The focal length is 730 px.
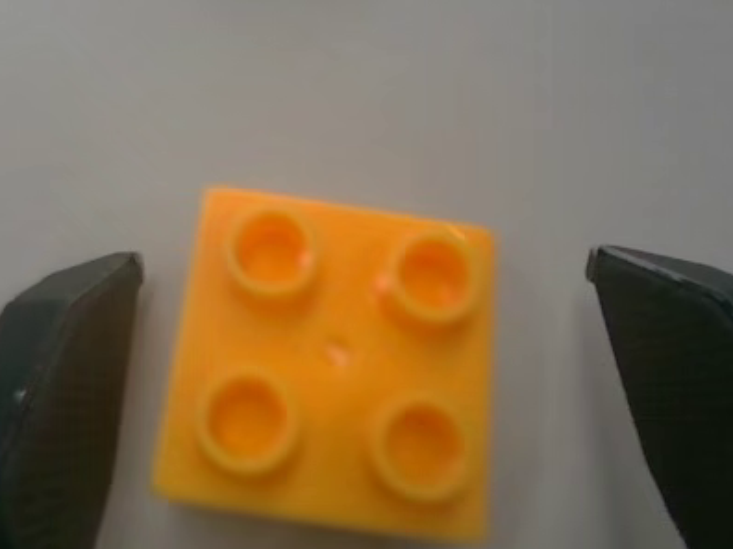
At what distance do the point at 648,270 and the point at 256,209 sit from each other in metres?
0.05

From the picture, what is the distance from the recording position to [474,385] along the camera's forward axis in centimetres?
8.4

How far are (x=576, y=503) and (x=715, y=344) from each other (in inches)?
1.40

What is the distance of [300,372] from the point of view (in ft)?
0.27

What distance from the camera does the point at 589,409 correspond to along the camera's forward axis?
10.7 centimetres

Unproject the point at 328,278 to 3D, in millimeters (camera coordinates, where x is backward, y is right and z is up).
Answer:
(-85, -5, 0)

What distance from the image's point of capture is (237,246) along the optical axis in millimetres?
84

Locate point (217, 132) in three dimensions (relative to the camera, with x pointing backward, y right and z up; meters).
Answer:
(-0.113, -0.024, 0.023)

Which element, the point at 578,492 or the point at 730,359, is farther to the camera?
the point at 578,492

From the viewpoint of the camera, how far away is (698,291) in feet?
0.26

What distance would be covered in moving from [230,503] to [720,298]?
5.4 centimetres

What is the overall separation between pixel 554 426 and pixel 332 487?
4.0cm

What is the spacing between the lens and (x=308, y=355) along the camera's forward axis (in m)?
0.08

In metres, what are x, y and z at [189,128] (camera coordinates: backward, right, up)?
(-0.112, -0.028, 0.023)

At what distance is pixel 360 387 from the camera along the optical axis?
3.24 inches

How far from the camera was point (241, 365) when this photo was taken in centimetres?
8.0

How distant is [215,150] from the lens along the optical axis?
0.11 m

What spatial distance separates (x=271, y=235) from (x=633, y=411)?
0.161 feet
